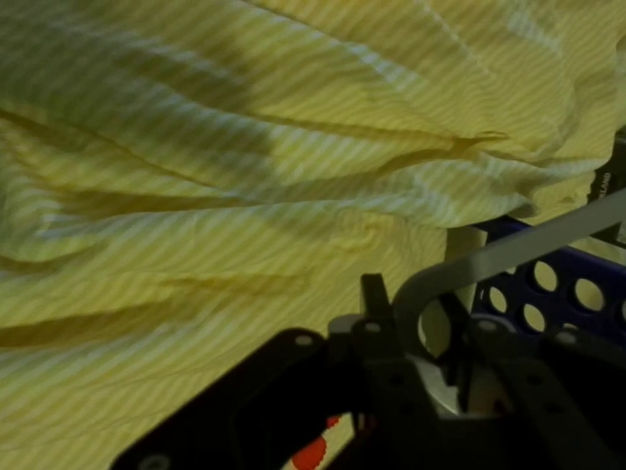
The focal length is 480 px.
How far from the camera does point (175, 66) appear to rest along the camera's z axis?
23.6 centimetres

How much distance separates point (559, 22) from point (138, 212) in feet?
0.977

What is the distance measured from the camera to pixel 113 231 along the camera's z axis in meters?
0.229

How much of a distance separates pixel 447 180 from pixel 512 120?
0.076m

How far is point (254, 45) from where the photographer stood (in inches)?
9.63

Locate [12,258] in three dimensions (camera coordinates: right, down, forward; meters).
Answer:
(-0.145, 0.012, 0.235)

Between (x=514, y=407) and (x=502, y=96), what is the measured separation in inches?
10.80

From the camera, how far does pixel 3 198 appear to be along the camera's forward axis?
23.7cm

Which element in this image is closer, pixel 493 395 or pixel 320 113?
pixel 493 395

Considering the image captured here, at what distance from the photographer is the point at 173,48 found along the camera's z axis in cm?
23.7

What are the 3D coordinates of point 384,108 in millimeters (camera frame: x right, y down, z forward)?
(42, -75, 281)

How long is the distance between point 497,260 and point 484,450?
8.5cm

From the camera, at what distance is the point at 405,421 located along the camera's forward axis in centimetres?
8.4

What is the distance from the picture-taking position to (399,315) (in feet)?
0.499

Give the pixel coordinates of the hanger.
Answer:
(553,234)

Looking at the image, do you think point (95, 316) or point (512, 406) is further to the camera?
point (95, 316)

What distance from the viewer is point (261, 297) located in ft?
0.852

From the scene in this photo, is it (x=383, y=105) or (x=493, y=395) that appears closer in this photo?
(x=493, y=395)
